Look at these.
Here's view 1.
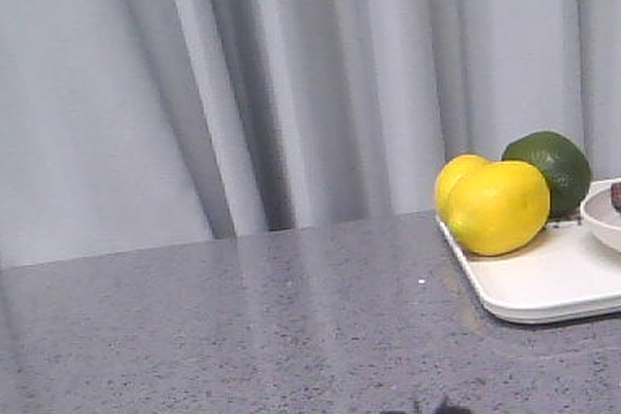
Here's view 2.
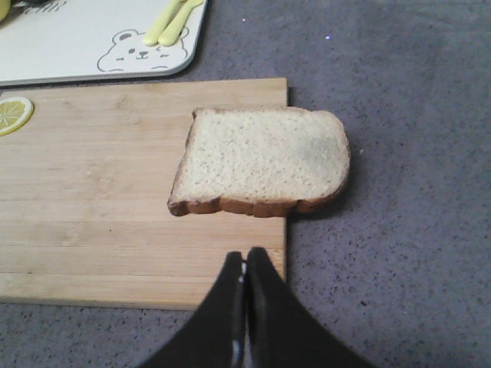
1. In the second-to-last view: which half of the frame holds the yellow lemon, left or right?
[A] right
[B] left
[A] right
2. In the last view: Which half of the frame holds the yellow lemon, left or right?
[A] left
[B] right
[A] left
